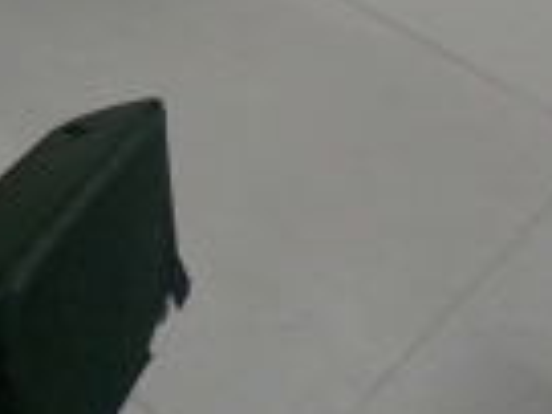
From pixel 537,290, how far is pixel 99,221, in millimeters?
91 millimeters

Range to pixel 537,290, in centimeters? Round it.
15 centimeters

